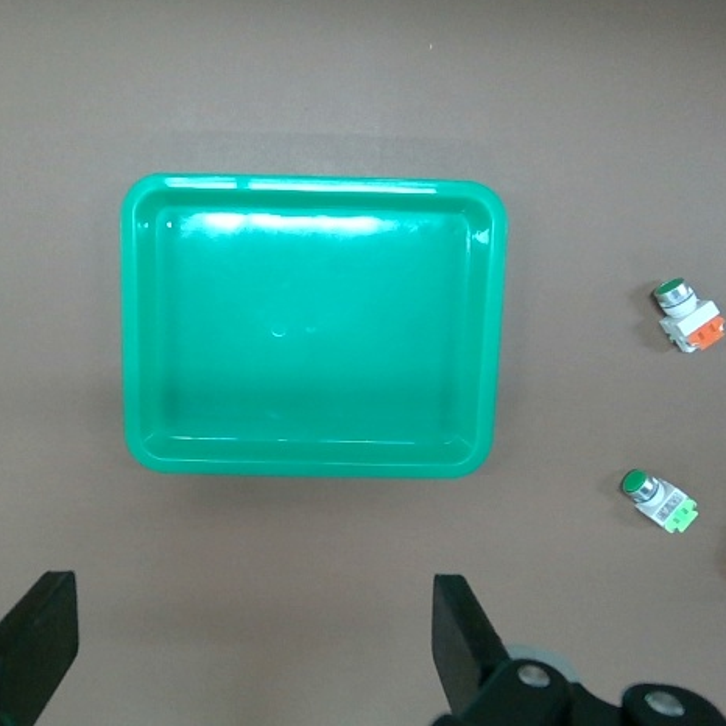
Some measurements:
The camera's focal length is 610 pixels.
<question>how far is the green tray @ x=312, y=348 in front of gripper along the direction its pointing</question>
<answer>roughly 397 millimeters</answer>
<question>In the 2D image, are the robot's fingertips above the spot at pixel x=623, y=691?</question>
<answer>yes</answer>
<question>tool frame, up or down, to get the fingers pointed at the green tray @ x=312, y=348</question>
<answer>up</answer>
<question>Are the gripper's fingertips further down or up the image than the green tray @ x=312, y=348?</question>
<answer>down</answer>
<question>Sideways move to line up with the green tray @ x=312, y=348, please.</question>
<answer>26 millimeters right</answer>
